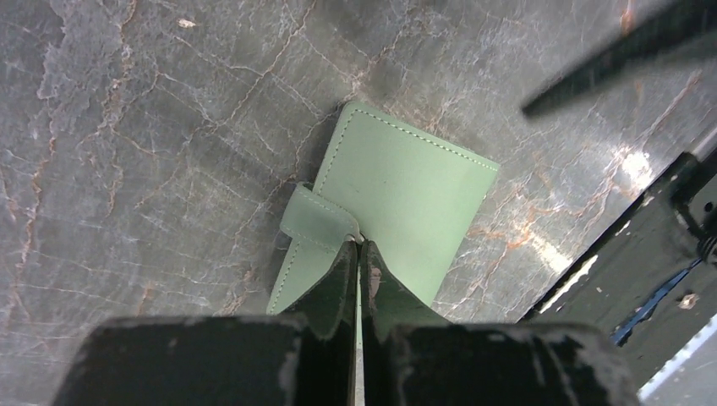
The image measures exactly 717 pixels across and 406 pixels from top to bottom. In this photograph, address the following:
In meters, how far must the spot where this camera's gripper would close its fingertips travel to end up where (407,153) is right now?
0.05

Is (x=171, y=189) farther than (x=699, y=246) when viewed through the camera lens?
No

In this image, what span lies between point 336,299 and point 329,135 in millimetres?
91

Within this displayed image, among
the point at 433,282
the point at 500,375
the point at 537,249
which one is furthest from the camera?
the point at 537,249

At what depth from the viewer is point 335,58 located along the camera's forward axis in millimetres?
152

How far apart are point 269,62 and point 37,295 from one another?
141 mm

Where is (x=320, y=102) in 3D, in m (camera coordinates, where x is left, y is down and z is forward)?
(0.019, -0.043, 0.156)

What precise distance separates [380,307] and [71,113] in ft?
0.46

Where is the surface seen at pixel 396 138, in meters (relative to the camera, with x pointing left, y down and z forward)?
(-0.014, -0.029, 0.160)

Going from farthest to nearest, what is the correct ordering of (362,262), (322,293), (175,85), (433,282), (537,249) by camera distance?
(537,249), (433,282), (175,85), (362,262), (322,293)

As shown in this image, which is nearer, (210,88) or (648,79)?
(210,88)

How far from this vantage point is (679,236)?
8.64 inches

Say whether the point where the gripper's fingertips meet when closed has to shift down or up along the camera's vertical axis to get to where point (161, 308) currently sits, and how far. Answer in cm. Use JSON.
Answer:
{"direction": "down", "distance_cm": 3.0}

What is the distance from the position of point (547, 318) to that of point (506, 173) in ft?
0.33

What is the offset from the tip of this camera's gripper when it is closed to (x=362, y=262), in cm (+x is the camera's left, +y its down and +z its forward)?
(-0.1, 0.1, -2.9)

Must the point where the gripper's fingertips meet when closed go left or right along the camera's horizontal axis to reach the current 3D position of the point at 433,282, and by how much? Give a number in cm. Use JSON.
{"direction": "right", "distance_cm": 3.6}

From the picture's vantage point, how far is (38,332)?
6.32 inches

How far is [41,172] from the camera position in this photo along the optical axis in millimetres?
142

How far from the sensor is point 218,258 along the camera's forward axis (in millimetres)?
167

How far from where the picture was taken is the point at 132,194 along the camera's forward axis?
0.15m

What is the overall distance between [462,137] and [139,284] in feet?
0.54

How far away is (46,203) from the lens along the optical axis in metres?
0.15

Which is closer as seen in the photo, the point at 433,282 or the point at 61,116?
the point at 61,116

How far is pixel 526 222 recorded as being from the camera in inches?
7.71

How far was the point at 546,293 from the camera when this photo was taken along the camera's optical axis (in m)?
0.21

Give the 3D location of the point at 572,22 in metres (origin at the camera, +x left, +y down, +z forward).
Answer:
(-0.097, -0.084, 0.168)

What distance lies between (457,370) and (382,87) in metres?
0.14
